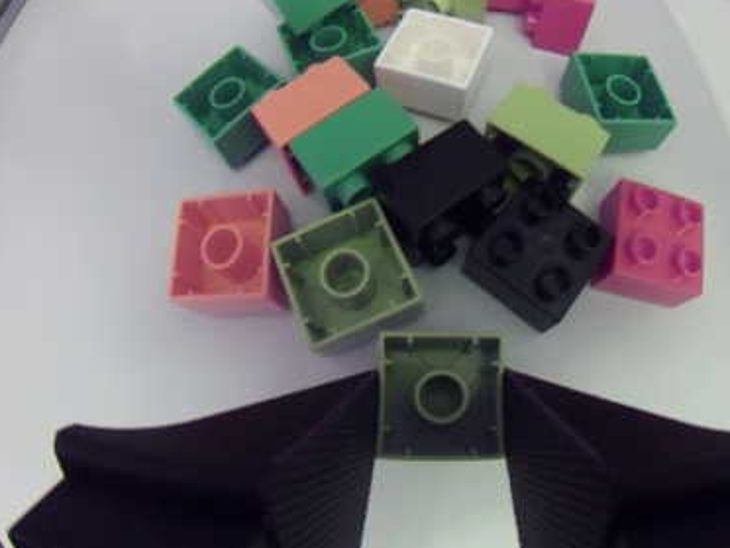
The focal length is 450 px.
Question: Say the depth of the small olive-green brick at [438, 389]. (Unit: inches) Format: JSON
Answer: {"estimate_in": 4.0}

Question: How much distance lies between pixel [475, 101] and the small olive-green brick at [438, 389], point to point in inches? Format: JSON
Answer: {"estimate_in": 4.2}

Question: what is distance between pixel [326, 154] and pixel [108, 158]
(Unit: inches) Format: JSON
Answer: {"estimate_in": 4.6}

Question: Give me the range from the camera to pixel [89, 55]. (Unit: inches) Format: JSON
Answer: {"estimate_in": 7.7}

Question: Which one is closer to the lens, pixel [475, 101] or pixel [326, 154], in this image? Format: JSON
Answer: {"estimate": "pixel [326, 154]"}

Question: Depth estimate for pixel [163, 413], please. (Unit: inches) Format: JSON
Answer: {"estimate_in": 5.3}

